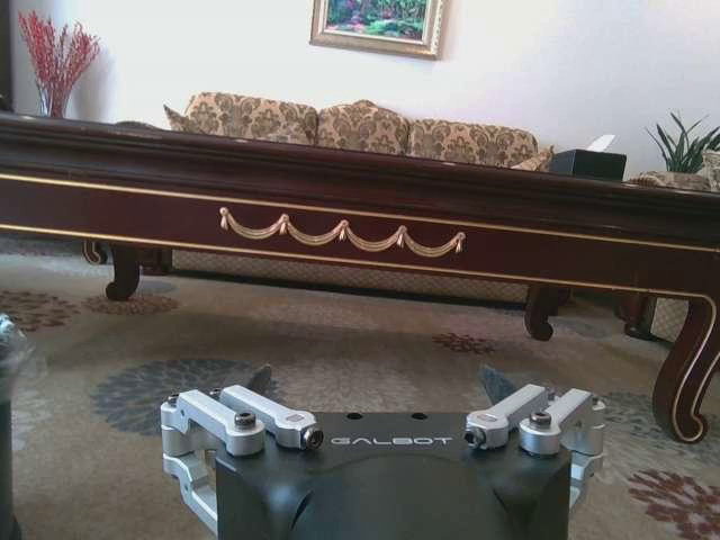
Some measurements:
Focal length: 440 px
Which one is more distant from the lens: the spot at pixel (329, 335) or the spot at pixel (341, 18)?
the spot at pixel (341, 18)

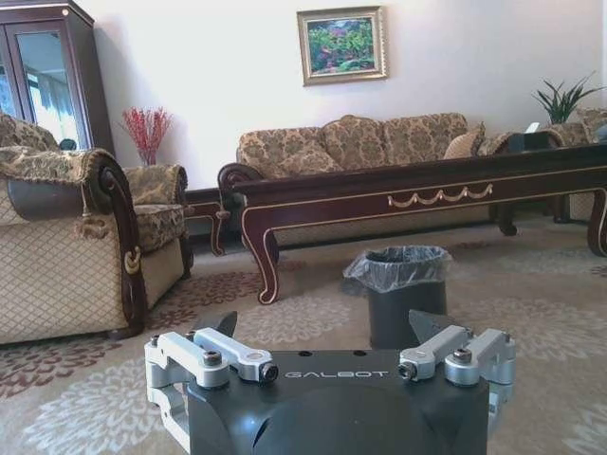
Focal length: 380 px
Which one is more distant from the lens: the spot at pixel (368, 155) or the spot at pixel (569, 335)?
the spot at pixel (368, 155)

